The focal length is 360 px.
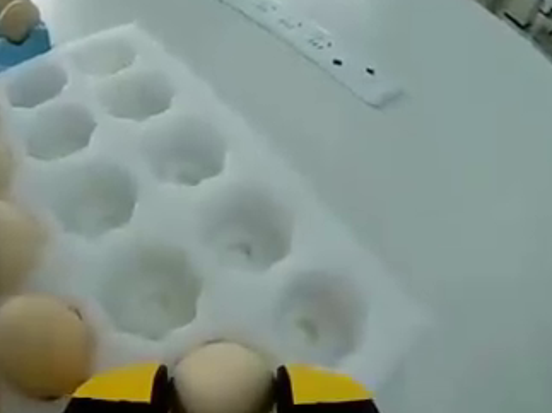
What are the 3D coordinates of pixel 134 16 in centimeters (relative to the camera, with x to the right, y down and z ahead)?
(-13.7, -19.4, 30.7)

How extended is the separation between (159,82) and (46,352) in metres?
0.170

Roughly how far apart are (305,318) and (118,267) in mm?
82

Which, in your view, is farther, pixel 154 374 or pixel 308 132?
pixel 308 132

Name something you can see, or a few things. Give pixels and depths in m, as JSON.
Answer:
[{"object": "white table", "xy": [489, 169], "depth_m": 0.281}, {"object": "egg", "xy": [223, 386], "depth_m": 0.098}, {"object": "white tray", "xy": [234, 171], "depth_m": 0.182}, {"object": "power strip", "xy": [298, 38], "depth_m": 0.327}]

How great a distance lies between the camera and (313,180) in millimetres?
230

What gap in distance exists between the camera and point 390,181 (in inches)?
9.60

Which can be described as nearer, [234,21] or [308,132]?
[308,132]

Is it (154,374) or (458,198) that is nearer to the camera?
(154,374)

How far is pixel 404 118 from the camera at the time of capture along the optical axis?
0.946 ft

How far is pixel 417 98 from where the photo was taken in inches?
12.33

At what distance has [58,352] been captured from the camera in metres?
0.101

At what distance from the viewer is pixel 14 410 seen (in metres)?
0.092

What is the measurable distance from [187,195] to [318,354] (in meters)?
0.095

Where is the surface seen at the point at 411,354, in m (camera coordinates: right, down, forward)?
(0.077, 0.081, 0.178)

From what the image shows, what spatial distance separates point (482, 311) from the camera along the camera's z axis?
0.202 meters

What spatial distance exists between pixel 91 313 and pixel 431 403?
17.8 centimetres

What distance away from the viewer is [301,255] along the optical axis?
164mm
